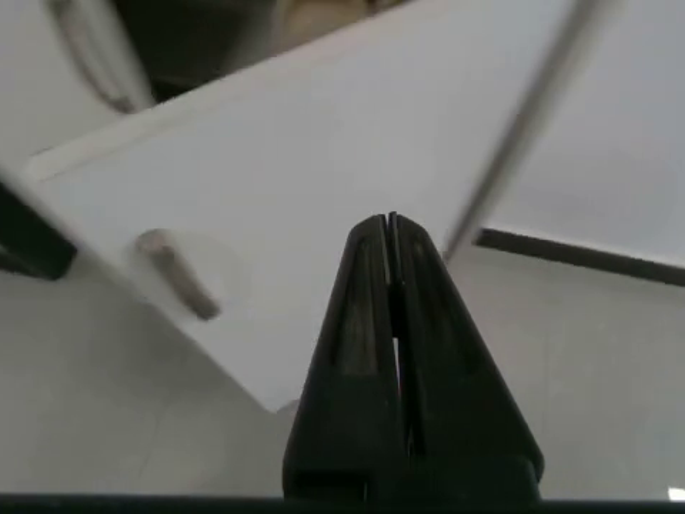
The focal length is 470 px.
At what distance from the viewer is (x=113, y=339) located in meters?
1.05

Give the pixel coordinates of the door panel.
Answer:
(328, 186)

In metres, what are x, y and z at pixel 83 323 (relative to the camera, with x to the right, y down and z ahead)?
(-0.584, 0.150, 1.063)

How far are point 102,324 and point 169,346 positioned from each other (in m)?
0.17

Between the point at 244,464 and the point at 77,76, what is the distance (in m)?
0.79

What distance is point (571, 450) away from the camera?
3.055 feet

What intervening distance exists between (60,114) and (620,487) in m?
1.11

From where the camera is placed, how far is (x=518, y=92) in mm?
315

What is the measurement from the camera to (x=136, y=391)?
100.4 centimetres

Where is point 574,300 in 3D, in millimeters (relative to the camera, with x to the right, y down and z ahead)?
(539, 101, 1064)

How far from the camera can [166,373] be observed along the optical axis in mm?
1017

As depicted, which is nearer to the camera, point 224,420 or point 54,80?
point 54,80

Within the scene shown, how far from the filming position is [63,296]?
1.09 metres

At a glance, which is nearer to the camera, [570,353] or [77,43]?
[77,43]

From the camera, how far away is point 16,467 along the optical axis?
0.95 meters

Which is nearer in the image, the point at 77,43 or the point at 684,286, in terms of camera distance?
the point at 77,43

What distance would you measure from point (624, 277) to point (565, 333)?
20.5cm

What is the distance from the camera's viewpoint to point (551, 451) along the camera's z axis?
0.93 metres
